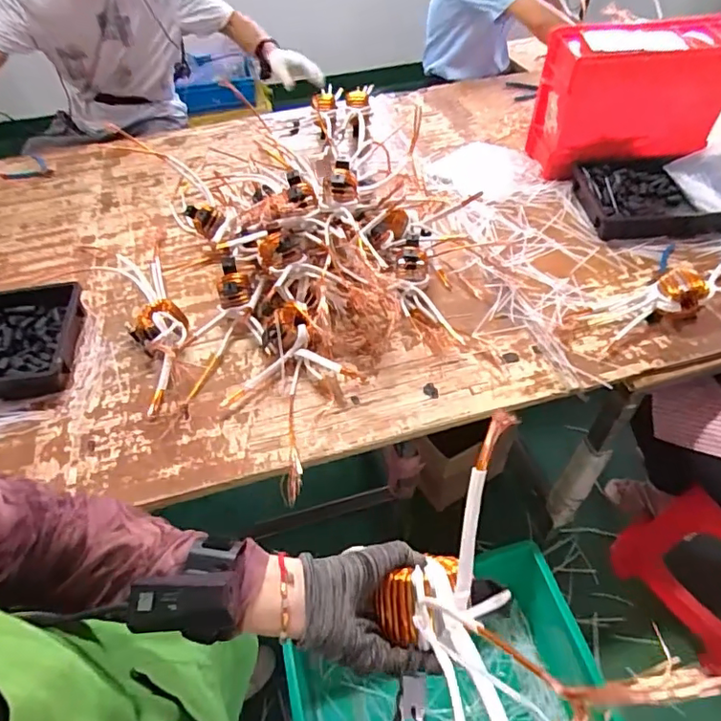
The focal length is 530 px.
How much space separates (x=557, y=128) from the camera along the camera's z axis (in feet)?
3.98

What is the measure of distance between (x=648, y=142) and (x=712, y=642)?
1.11 metres

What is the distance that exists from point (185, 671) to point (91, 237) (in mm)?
983

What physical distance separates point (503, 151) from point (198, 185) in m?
0.74

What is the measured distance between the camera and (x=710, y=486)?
1.03 meters

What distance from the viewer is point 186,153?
1.44 m

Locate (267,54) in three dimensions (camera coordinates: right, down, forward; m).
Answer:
(-0.250, -0.823, 1.423)

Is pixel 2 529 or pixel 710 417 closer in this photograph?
pixel 2 529

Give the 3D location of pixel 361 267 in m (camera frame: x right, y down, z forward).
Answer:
(0.002, -0.153, 0.872)

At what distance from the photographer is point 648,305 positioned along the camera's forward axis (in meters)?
0.94

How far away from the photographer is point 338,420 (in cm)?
85.7

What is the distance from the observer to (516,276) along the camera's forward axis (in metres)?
1.06

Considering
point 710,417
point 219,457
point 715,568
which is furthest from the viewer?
point 715,568

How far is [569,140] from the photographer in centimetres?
121.7

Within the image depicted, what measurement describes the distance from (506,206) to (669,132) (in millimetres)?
391

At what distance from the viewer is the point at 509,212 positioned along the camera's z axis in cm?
120.5

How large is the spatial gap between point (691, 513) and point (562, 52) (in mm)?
1091

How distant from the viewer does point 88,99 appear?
1.56 metres

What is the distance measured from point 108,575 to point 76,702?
0.11 metres

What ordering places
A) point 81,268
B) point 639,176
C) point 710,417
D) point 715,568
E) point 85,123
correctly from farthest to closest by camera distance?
point 85,123
point 715,568
point 639,176
point 81,268
point 710,417

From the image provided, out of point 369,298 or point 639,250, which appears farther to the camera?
point 639,250

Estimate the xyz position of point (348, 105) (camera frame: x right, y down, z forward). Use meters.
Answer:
(-0.032, -0.683, 1.420)

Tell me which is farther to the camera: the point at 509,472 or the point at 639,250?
the point at 509,472
